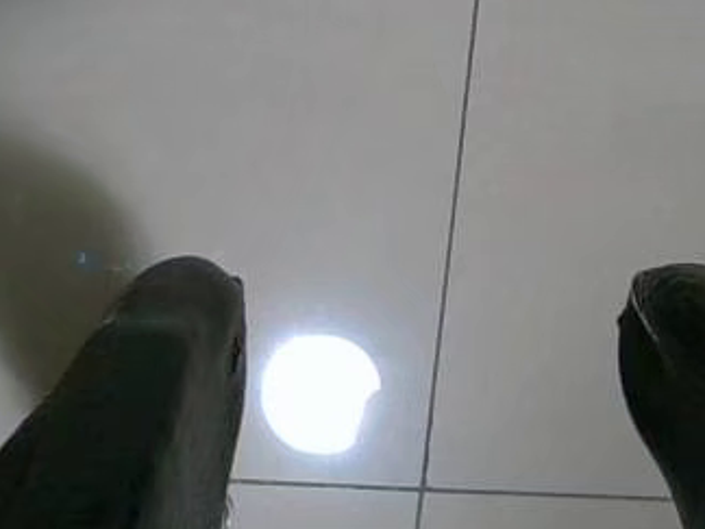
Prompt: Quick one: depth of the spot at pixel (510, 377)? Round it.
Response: 73 centimetres

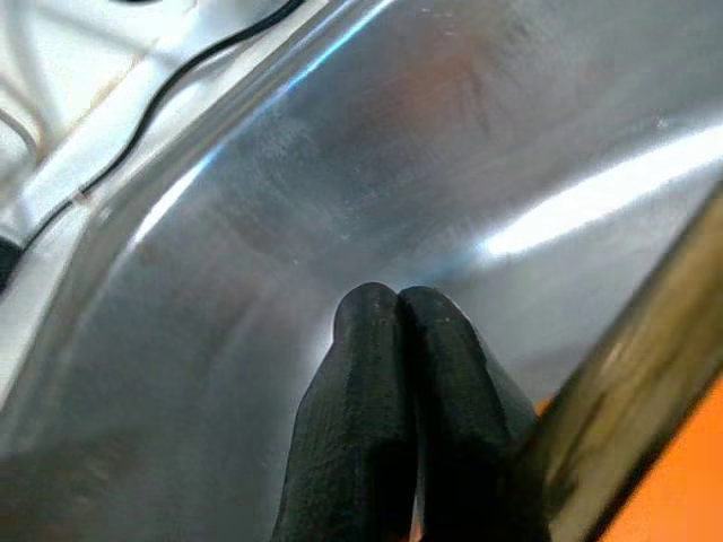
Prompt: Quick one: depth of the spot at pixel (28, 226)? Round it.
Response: 39 centimetres

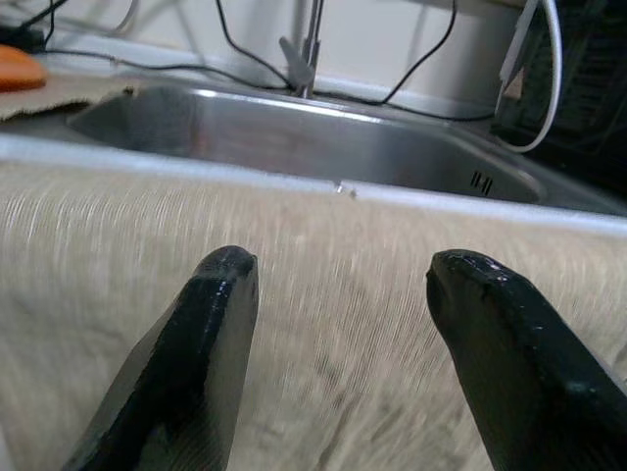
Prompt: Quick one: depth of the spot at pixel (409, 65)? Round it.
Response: 73 centimetres

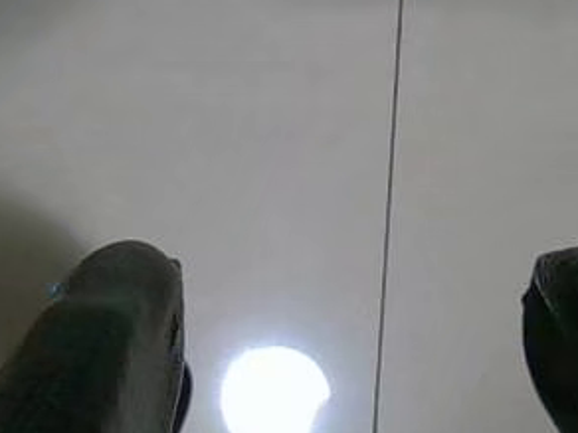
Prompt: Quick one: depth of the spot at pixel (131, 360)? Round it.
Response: 7 centimetres

